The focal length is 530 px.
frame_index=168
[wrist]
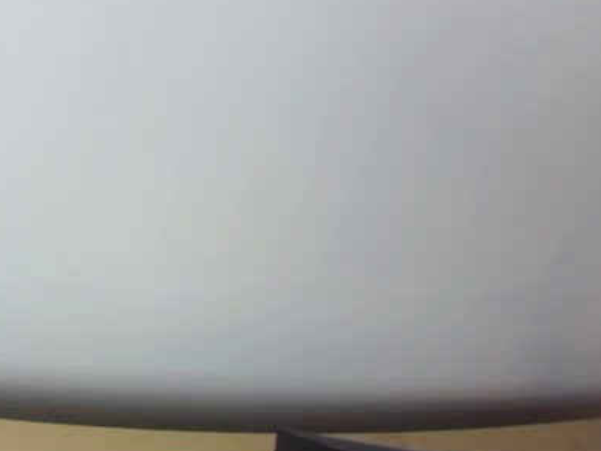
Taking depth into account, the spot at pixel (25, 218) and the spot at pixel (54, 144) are 84mm apart.
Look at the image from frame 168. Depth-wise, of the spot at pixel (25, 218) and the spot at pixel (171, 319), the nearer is the spot at pixel (25, 218).
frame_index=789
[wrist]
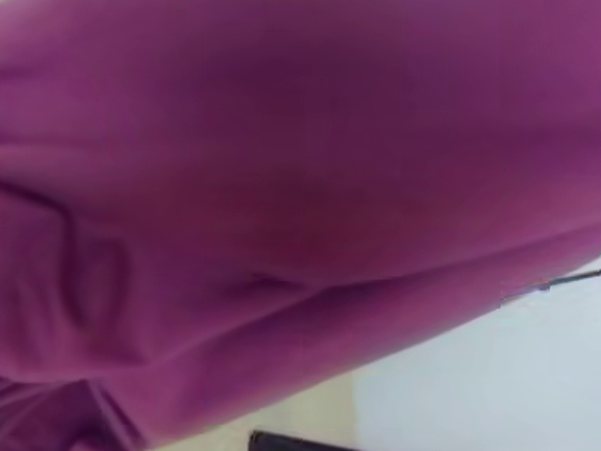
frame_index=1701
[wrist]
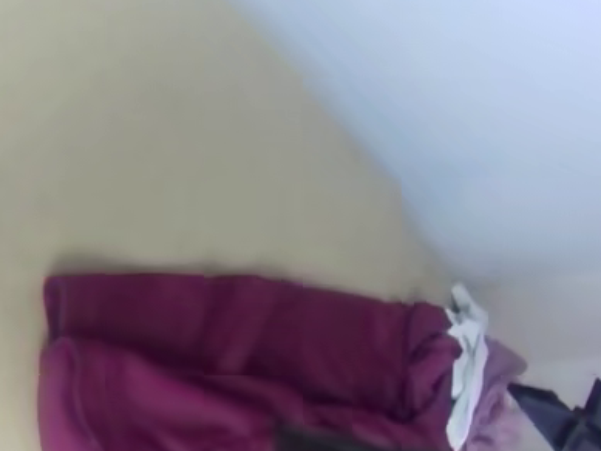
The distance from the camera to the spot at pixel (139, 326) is 235mm.
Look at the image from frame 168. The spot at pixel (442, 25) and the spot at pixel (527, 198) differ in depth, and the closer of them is the spot at pixel (442, 25).
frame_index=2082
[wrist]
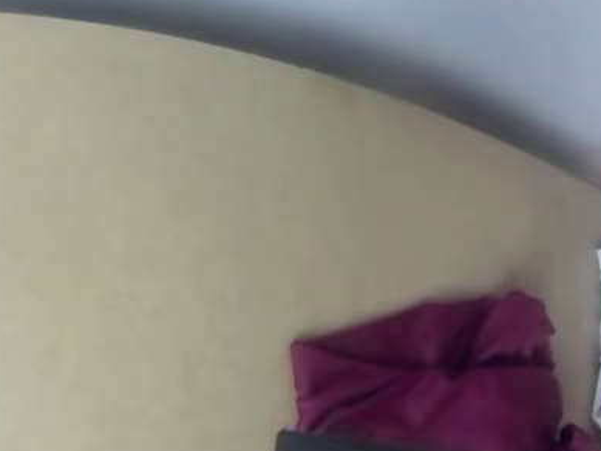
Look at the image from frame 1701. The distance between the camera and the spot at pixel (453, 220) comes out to 1009mm.
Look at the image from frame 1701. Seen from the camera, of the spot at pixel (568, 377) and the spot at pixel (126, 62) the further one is the spot at pixel (568, 377).
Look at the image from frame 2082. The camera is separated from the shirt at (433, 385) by 344mm.
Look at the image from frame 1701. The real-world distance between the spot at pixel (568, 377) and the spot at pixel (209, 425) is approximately 2129mm.
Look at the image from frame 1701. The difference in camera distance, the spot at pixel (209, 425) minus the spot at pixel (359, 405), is -199mm.
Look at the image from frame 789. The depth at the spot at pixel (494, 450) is 1249mm.
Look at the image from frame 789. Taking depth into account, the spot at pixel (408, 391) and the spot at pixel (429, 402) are 67mm apart.
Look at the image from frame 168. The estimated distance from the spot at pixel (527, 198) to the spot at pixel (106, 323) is 511mm.
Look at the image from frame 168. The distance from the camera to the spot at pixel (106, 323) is 541mm.
